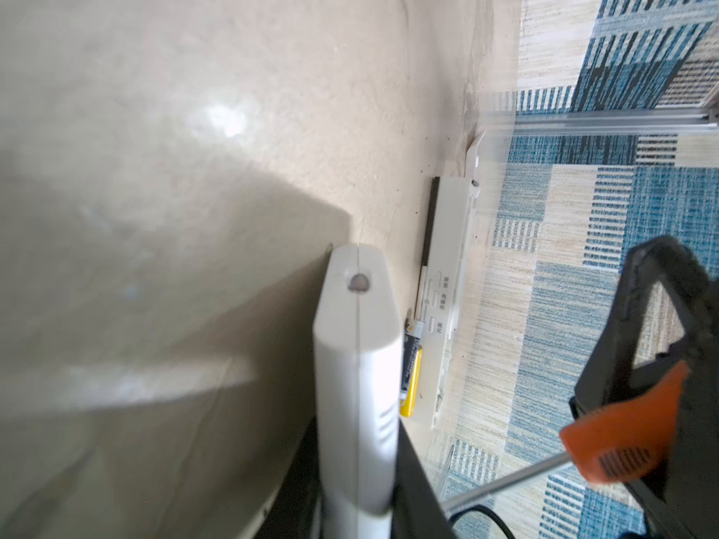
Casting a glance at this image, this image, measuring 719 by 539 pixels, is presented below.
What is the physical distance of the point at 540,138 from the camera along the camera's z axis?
0.71m

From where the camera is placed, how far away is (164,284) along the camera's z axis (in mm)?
50

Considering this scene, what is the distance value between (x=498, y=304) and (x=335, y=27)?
72.6cm

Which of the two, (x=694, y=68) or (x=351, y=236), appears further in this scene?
(x=694, y=68)

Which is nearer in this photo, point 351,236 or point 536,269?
point 351,236

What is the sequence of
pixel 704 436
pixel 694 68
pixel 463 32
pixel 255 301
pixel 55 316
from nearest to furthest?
pixel 55 316
pixel 255 301
pixel 704 436
pixel 463 32
pixel 694 68

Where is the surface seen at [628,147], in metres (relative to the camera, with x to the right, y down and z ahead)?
(0.572, -0.243, 0.644)

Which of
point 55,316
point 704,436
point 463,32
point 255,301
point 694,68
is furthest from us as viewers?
point 694,68

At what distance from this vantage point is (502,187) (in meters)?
0.69

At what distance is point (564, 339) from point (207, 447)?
753 mm

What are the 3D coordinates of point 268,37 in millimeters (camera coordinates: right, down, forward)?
(-18, -44, 59)

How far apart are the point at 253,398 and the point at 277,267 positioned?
3.1 cm

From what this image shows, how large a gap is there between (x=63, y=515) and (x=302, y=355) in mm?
54

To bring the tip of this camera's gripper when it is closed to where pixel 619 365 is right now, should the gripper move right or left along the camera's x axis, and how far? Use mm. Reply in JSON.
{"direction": "right", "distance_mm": 108}

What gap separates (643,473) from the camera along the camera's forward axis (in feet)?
0.37

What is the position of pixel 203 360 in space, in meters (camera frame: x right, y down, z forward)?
(-0.031, 0.017, 0.060)

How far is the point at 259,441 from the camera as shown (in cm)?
8.0

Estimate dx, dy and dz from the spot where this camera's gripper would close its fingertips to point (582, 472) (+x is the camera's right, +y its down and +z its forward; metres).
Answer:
(0.087, 0.024, 0.023)

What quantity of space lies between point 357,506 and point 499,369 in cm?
71.7

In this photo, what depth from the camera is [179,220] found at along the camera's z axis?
5.1 cm

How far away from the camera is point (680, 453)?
0.10m

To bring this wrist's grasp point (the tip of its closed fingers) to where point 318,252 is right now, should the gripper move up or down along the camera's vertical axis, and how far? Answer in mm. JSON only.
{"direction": "up", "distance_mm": 53}

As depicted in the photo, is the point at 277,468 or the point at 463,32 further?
the point at 463,32

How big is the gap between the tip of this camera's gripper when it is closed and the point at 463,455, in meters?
0.74

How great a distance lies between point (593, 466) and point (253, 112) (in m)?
0.16

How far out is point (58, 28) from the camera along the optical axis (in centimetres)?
3.4

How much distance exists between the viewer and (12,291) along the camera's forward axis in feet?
0.11
